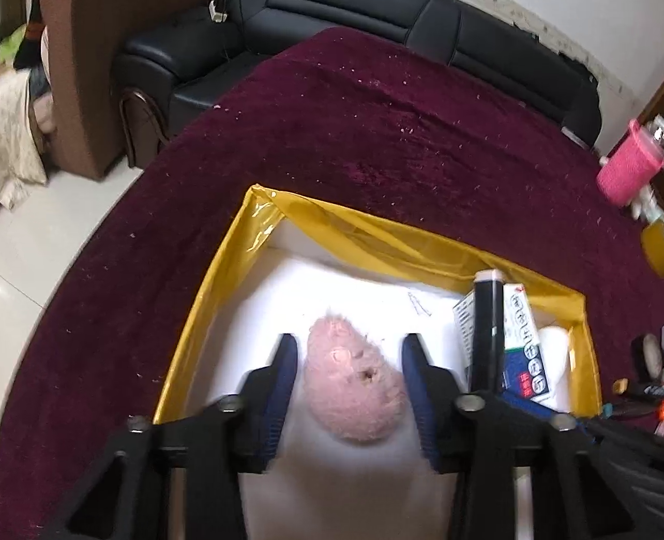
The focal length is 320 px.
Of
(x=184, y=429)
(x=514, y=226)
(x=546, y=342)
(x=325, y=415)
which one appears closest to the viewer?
(x=184, y=429)

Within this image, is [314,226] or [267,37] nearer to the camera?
[314,226]

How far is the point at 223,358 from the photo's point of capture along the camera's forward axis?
139 mm

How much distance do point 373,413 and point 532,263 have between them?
20.6 centimetres

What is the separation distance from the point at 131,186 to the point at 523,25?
5.536 feet

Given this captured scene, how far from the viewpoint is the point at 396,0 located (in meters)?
0.894

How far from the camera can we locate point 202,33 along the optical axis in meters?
0.846

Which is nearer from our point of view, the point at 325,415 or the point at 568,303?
the point at 325,415

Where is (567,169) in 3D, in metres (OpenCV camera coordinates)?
(0.361, -0.153, 0.374)

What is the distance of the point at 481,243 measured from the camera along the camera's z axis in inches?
9.05

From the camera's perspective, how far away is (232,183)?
19.5cm

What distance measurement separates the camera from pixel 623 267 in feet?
0.949

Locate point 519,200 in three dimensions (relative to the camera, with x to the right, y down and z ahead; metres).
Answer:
(0.192, -0.071, 0.281)

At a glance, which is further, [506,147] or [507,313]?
[506,147]

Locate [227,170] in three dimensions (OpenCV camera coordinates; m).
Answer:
(-0.071, -0.066, 0.200)

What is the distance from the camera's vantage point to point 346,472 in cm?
12.4

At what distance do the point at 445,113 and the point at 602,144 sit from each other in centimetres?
168.7

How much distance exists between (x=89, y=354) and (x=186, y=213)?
0.099 metres

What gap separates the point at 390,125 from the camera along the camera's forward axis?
28.5 cm

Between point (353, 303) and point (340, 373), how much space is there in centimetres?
5.4

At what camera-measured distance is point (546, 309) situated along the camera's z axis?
0.167 metres

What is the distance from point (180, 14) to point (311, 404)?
141.5 cm

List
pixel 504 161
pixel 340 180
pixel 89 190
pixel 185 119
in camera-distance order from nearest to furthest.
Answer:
1. pixel 340 180
2. pixel 504 161
3. pixel 185 119
4. pixel 89 190
